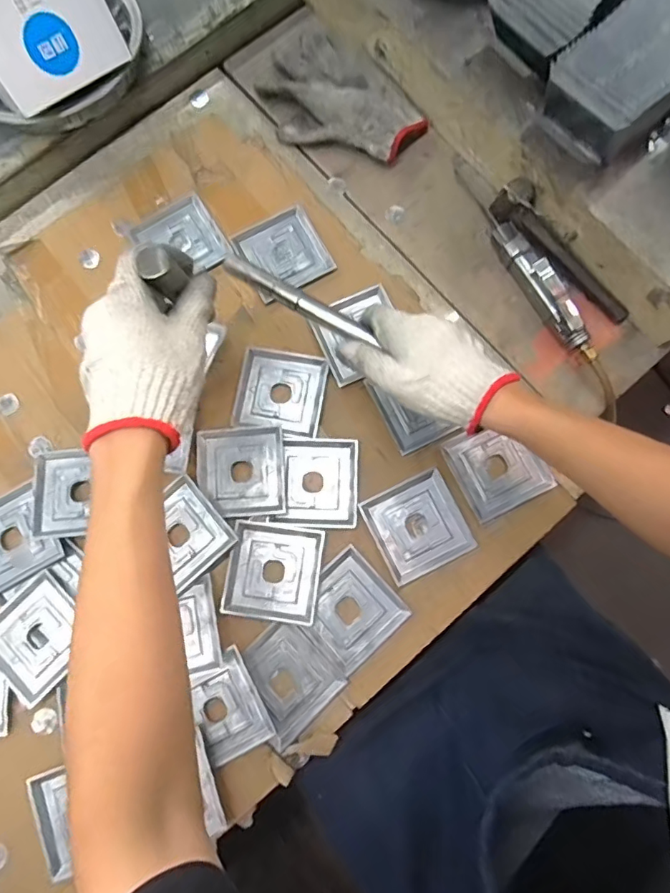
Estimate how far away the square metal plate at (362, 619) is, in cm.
50.2
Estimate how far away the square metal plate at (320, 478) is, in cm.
51.9
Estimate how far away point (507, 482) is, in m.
0.512
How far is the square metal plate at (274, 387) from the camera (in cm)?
53.7
